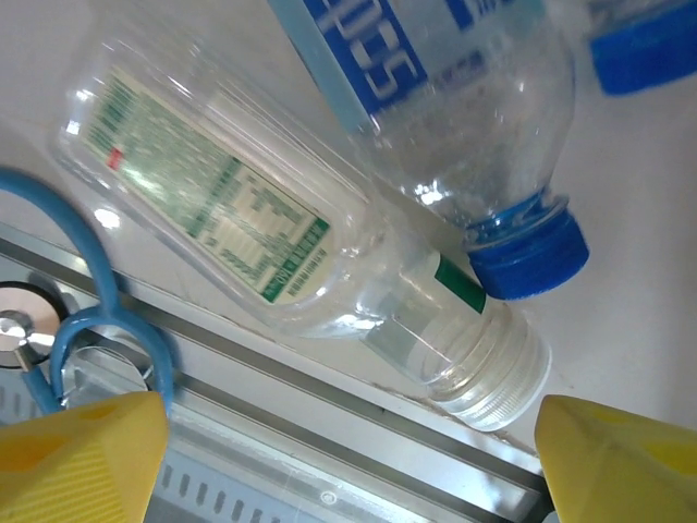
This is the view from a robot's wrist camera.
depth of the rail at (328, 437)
Estimated at 8.0 inches.
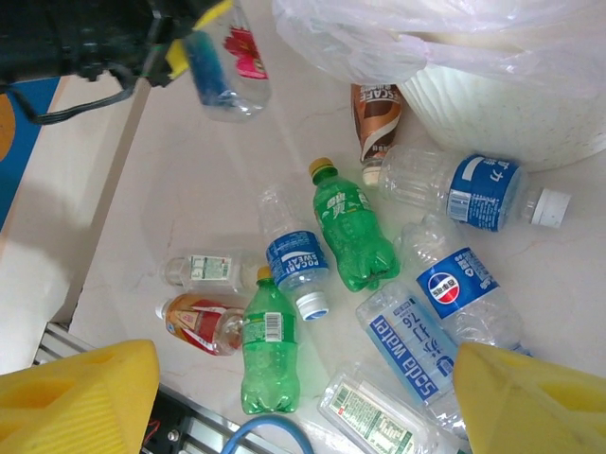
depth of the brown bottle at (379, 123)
Estimated at 16.0 inches.
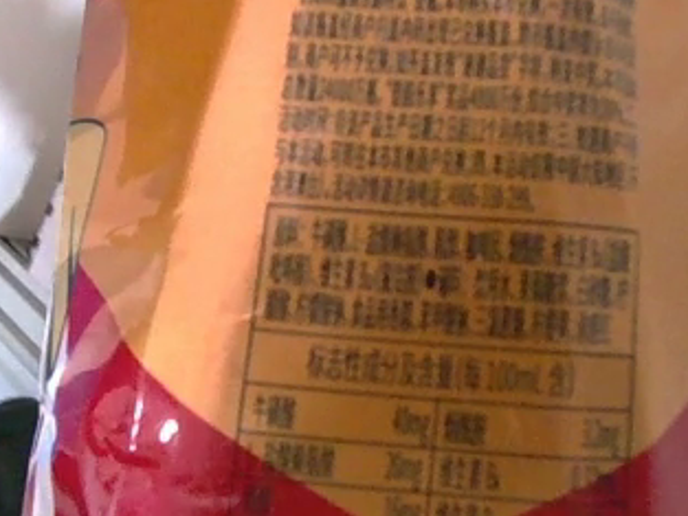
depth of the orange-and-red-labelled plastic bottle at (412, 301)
Estimated at 2.2 inches.
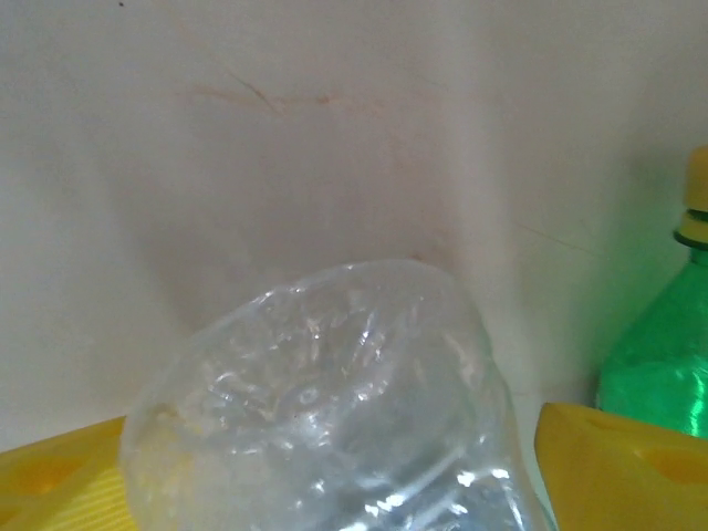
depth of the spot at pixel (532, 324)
Estimated at 4.7 inches.
